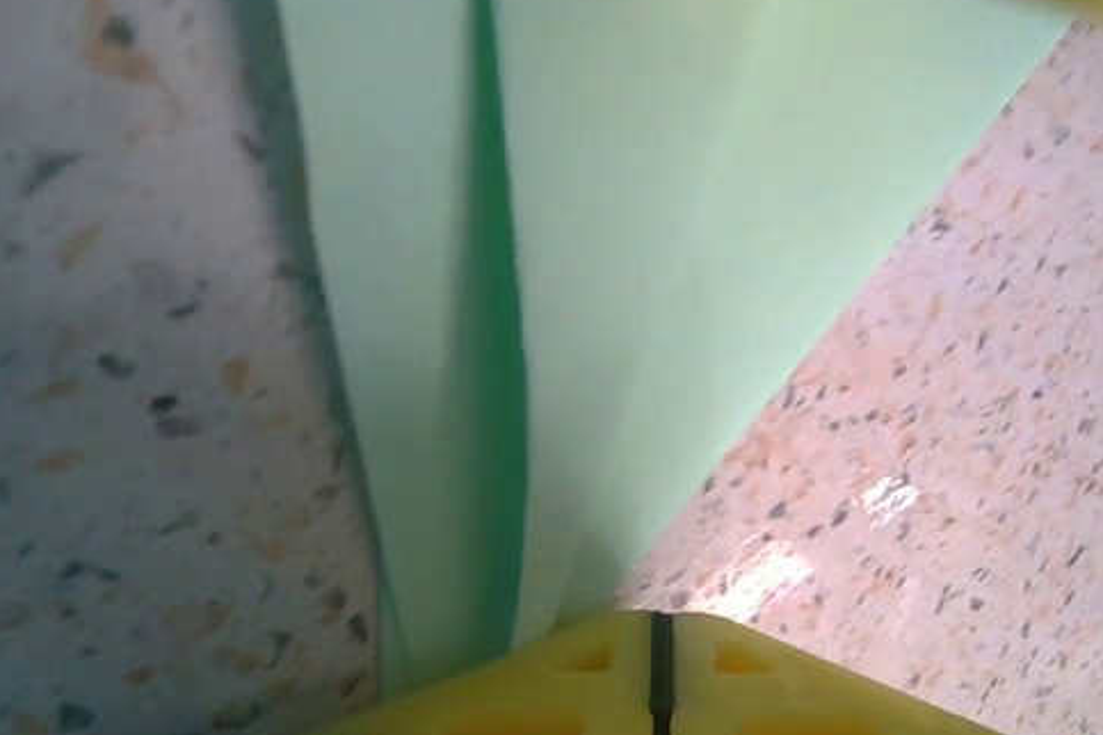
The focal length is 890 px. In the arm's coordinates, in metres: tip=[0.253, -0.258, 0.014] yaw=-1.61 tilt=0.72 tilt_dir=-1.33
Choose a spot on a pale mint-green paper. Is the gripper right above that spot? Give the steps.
Pale mint-green paper: pixel (745, 90)
Where the gripper would land: (633, 633)
Offset right in the picture ≈ 0.013 m
Offset up in the picture ≈ 0.058 m
Picture right, in the arm's axes = (cos(yaw), sin(yaw)) = (cos(-1.61), sin(-1.61)) = (-0.039, -0.999)
Picture up, in the arm's axes = (-sin(yaw), cos(yaw)) = (0.999, -0.039)
Move = offset right × picture right + offset up × picture up = 0.013 × (-0.039, -0.999) + 0.058 × (0.999, -0.039) = (0.057, -0.015) m
Target = tip + move = (0.253, -0.258) + (0.057, -0.015) = (0.310, -0.273) m
Length of the move = √(0.057² + (-0.015)²) = 0.059 m
Lined up (within 0.02 m)? 0.059 ≥ 0.02, so no
